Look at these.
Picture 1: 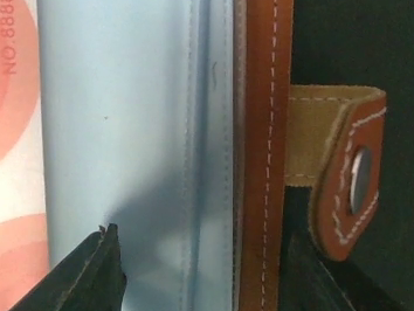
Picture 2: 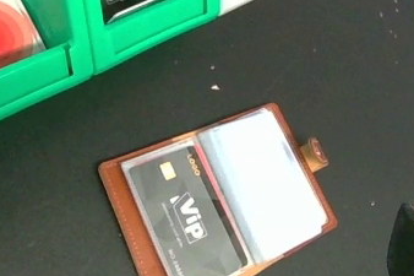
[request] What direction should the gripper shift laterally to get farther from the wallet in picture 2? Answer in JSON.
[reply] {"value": "right"}
